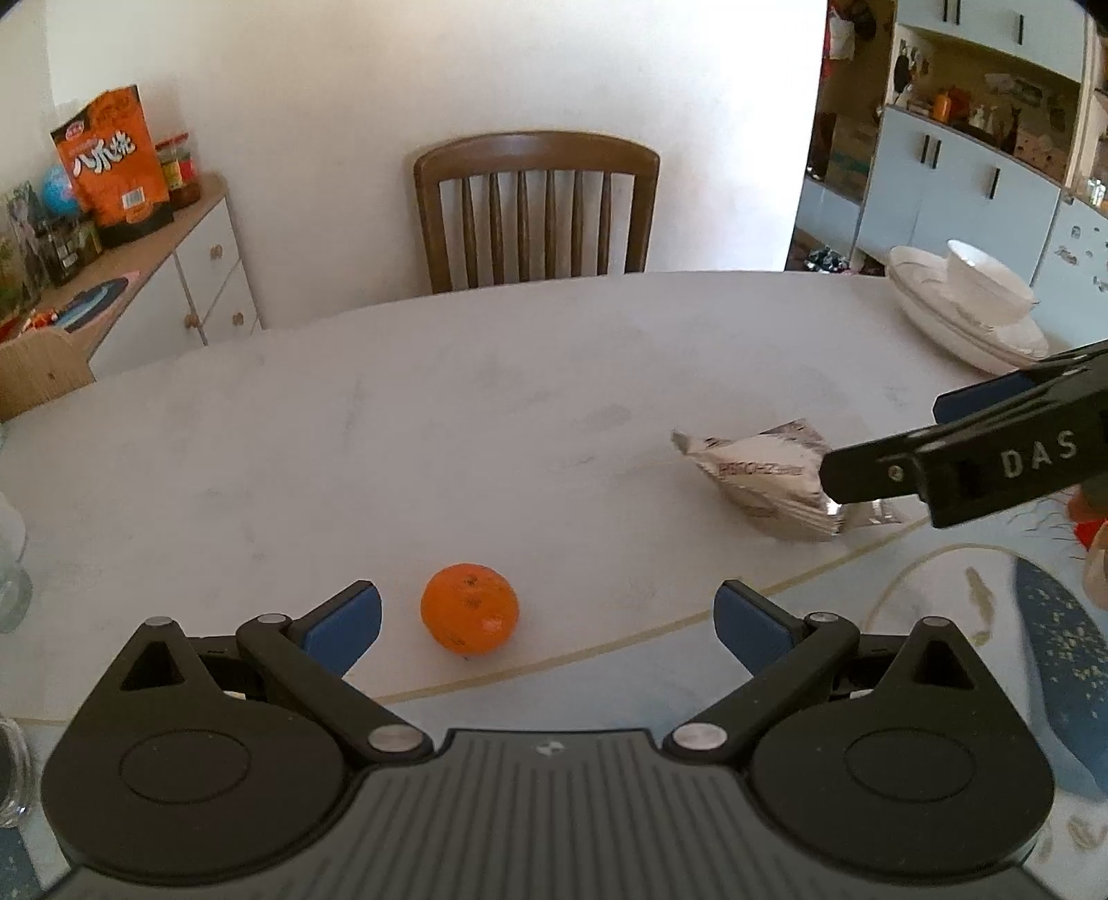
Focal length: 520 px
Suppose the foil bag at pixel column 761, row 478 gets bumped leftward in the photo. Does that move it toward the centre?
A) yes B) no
A) yes
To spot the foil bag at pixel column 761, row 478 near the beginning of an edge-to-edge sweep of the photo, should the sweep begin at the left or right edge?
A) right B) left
A) right
